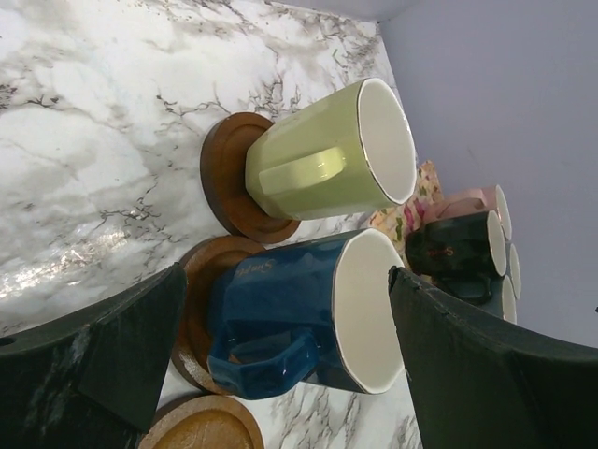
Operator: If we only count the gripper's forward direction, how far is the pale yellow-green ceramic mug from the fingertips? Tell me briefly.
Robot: Still 83 mm.
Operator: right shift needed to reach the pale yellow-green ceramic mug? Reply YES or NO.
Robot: YES.
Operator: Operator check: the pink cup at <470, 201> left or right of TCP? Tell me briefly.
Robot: Right, as far as I can tell.
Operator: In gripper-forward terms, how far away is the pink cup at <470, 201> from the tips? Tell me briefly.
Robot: Estimated 262 mm.
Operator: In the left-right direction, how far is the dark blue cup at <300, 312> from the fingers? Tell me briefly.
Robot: Best guess: 6 mm right.
